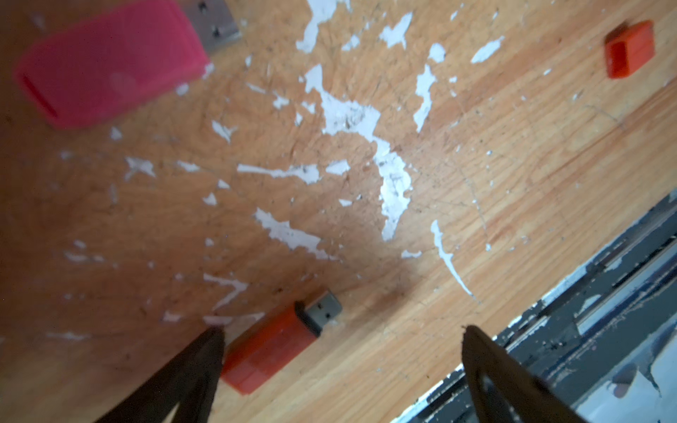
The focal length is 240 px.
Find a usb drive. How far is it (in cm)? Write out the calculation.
Pixel: (278, 342)
Opposite edges: (267, 324), (294, 357)
Size in the image = sqrt((294 - 267)**2 + (357 - 324)**2) = 43 px
True size ~ 1.8 cm
Depth = focal length * true size / size in the image = 240 * 1.8 / 43 = 10.0 cm
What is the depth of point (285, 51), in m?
0.077
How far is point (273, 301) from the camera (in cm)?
9.8
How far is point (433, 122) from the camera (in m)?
0.097
